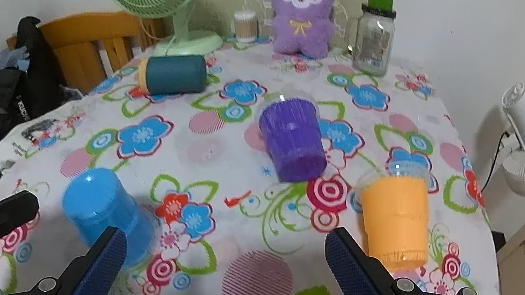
Query: If the left arm grips the purple cup @ <289, 125> across its width and the right arm grips the purple plush toy the same way, which arm's gripper is open narrower, right arm or left arm?
Result: left arm
Query: If a detector's box slid from the purple cup @ <289, 125> onto the orange cup @ <392, 199> by mistake, did it slide right or left?
Result: right
Query: Packing a shelf left to right in the order shown in the photo, does the blue cup @ <97, 201> go in before or after the purple cup @ <289, 125>?
Result: before
Query: If you crop this photo a little at a time from the bottom edge, which of the orange cup @ <392, 199> or the purple plush toy gets cut off first?
Result: the orange cup
Query: Measuring each object's horizontal distance from the right edge of the image, which is farther, the orange cup @ <392, 199> or the blue cup @ <97, 201>?
Result: the blue cup
